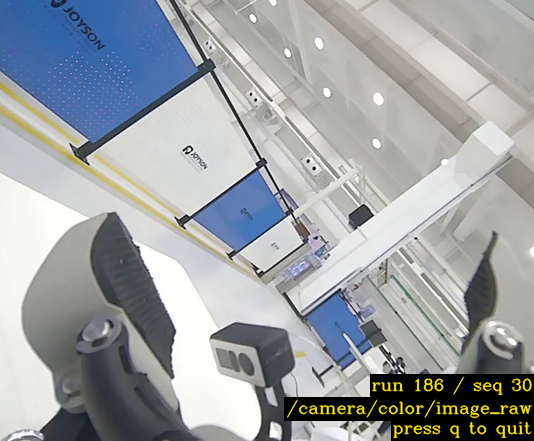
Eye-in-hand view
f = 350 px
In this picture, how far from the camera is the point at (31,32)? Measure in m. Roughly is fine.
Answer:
The point at (31,32) sits about 2.0 meters away.
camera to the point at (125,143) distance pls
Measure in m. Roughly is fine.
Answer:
About 2.8 meters.
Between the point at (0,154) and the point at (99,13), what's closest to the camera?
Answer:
The point at (0,154), by the look of it.
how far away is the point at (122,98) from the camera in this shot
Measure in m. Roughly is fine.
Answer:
Its depth is about 2.5 meters.
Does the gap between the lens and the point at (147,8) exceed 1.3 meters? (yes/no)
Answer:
yes
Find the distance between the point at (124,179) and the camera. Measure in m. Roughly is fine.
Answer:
Approximately 3.1 meters.
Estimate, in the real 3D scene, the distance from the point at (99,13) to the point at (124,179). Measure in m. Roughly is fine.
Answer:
Just about 1.3 meters.
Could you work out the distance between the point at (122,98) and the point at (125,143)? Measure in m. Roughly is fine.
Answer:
My estimate is 0.4 meters.
